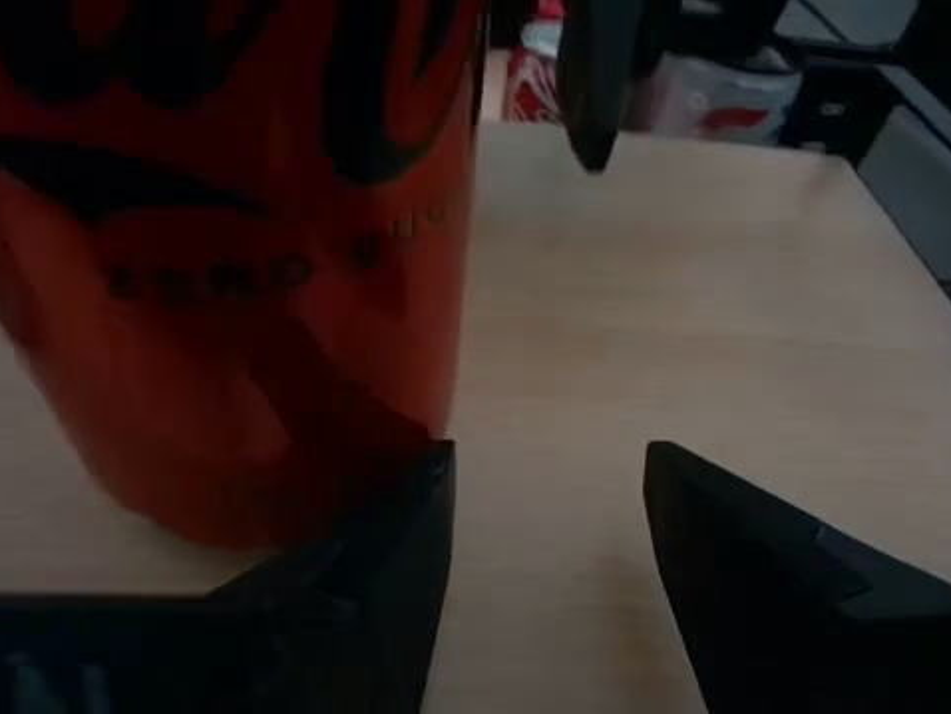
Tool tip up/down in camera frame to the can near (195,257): up
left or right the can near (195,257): left
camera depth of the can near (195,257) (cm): 6.8
